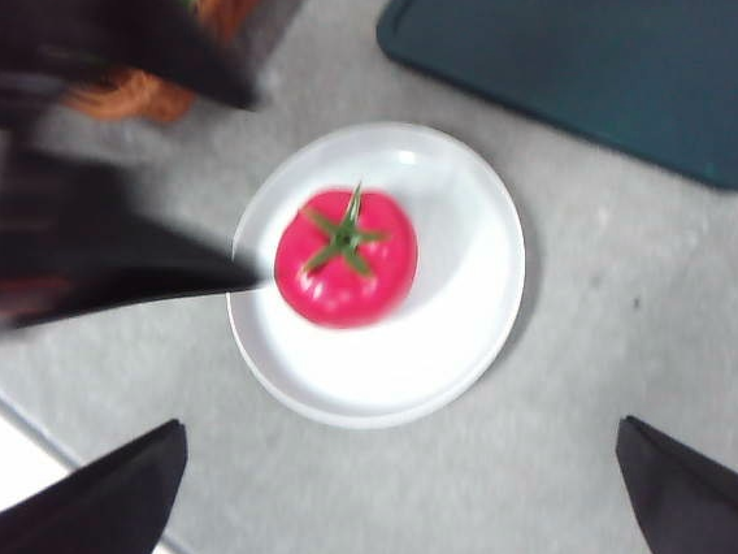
How far away along the pointing direction is the tomato from the gripper fingertips (inches)? Round it.
Roughly 8 inches.
Is 4.3 inches more than the distance from the fingertips to the plate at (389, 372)? (Y/N)
N.
can u tell if the tomato is left or right of gripper
Left.
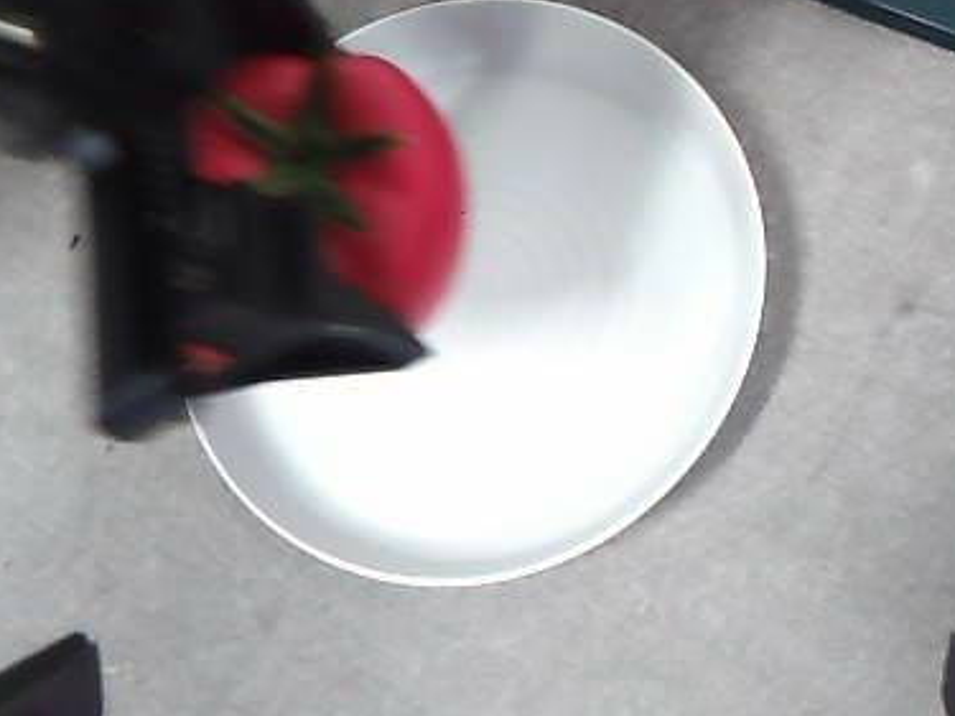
How far away along the pointing direction is the tomato from the gripper fingertips (inches)? Round it.
Roughly 5 inches.
Is 22 inches more than the distance from the fingertips to the plate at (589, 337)? (Y/N)
Y.
can u tell if the tomato is left or right of gripper
Left.
